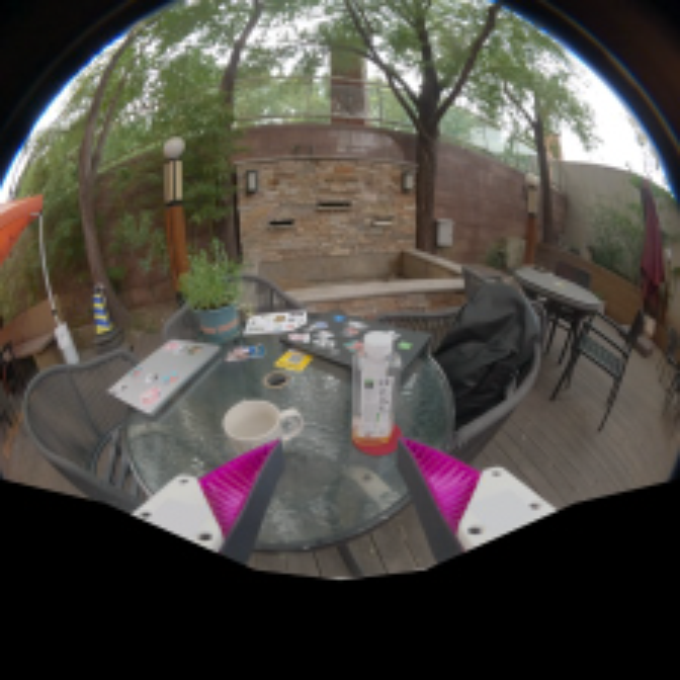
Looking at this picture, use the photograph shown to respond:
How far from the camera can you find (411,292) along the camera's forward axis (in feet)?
7.16

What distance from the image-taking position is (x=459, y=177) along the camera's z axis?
3.22 metres

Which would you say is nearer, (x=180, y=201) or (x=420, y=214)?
(x=180, y=201)

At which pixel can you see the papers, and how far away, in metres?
[280, 323], 0.788 metres

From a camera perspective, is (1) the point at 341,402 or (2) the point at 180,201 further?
(2) the point at 180,201

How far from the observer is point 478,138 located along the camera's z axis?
2920mm

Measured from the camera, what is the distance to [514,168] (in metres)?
3.31

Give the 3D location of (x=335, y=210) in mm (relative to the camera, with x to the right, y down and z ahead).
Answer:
(-79, -1619, 3102)

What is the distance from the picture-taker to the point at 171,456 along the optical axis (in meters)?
0.36

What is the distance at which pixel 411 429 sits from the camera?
445 mm

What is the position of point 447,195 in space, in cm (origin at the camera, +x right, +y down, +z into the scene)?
(158.9, -213.7, 332.5)

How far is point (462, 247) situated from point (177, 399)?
4.36 m

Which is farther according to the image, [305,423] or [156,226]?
[156,226]

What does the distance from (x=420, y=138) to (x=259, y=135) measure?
2180 millimetres

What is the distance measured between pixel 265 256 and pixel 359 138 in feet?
6.61

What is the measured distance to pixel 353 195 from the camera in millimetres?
3067

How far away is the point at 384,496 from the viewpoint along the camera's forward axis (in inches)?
12.47

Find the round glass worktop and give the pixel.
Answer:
(183, 456)

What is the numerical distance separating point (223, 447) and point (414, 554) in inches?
33.62
